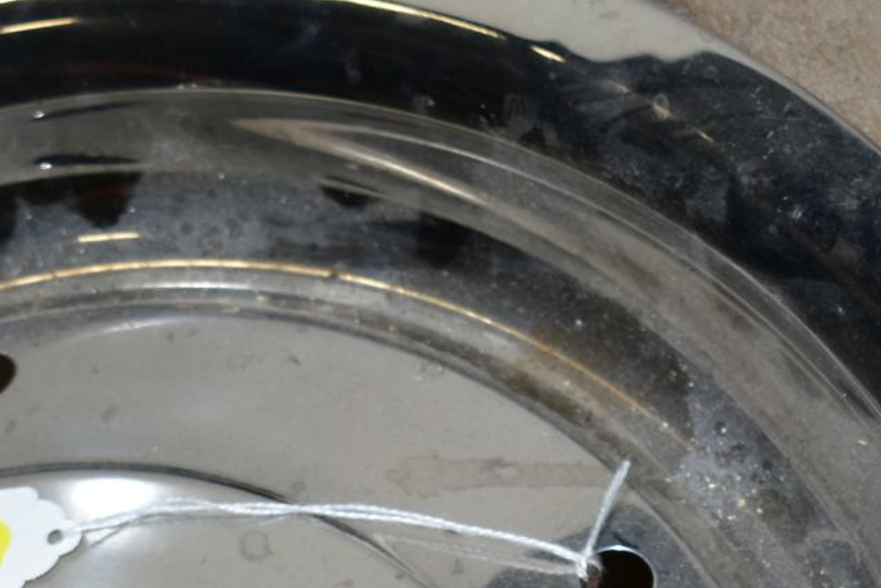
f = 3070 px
I'd like the distance from the camera to the white string tie at column 384, row 514.
21.2 inches
How far away does the point at column 73, row 146 sit from the point where this was shot?
22.2 inches
The point at column 73, row 146 to the white string tie at column 384, row 514, how far?
3.7 inches
What's the depth of the point at column 483, row 585 in this frame?
21.3 inches
From the camera, how far is the point at column 631, row 552?
21.5 inches
How far is the point at column 757, row 226 from me, looking through this camera?
20.7 inches
